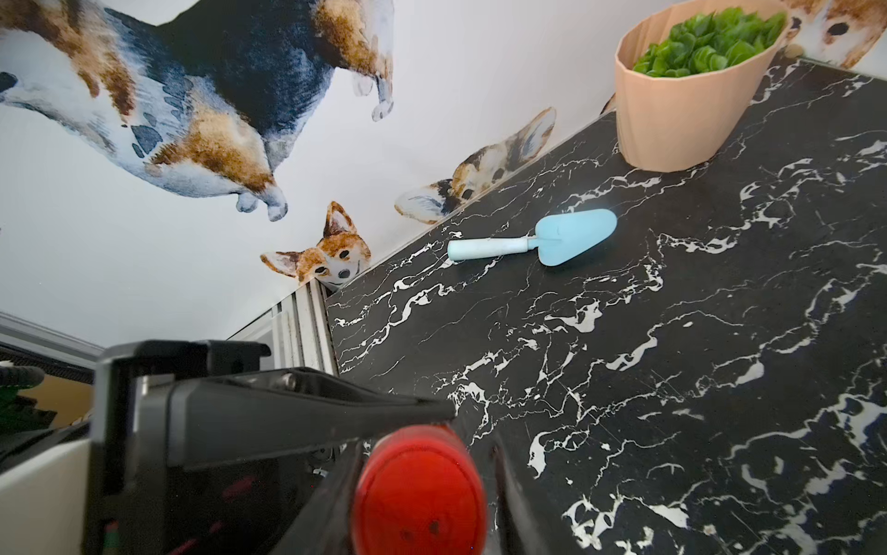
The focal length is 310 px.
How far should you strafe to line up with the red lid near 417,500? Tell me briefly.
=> Close to 0.4 centimetres left.
